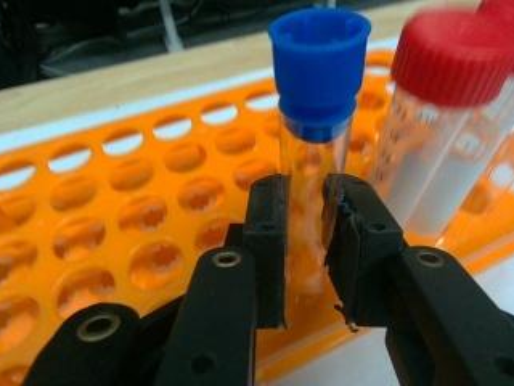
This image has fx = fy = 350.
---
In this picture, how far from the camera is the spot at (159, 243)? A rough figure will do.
12 cm
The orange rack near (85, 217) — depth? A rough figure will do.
13 cm
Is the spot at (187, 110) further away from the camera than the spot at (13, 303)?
Yes
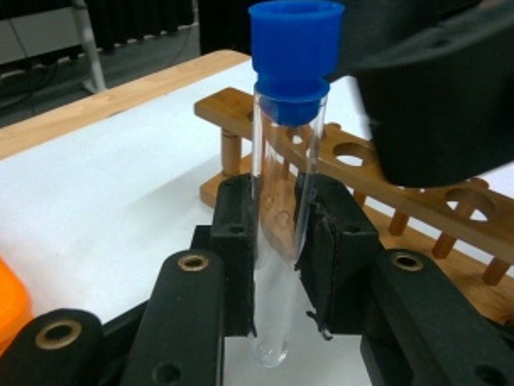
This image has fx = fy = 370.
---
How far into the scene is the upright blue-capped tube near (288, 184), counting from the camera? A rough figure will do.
7 cm
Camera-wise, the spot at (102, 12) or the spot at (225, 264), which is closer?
The spot at (225, 264)
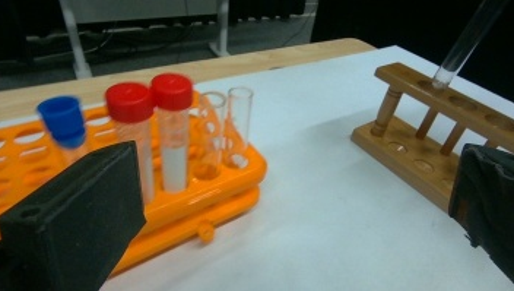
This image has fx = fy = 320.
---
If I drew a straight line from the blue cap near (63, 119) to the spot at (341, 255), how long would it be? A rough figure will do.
19 cm
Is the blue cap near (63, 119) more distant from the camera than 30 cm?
No
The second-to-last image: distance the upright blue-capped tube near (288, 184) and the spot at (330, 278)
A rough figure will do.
2 cm
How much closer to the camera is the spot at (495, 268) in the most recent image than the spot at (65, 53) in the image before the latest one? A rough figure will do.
176 cm
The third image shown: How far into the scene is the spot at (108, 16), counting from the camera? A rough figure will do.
152 cm
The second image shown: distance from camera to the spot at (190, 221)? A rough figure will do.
27 cm
